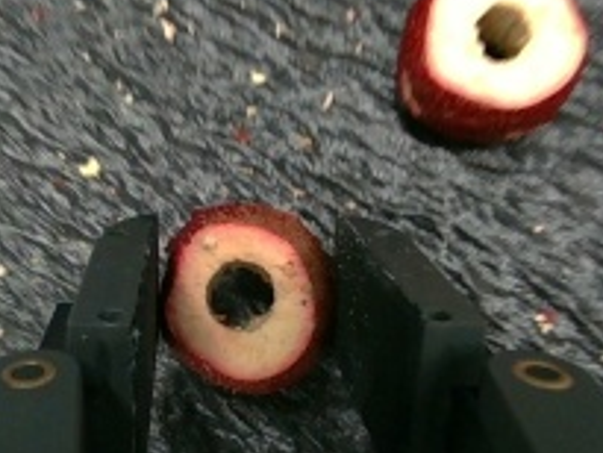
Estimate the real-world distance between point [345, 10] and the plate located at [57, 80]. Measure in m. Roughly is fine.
approx. 0.06 m
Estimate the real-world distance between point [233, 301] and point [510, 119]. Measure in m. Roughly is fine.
approx. 0.06 m
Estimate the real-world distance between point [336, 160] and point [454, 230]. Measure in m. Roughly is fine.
approx. 0.03 m
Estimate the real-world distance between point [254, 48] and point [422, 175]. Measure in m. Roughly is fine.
approx. 0.04 m
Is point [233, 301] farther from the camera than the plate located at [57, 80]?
no
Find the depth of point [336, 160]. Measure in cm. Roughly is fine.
approx. 13 cm
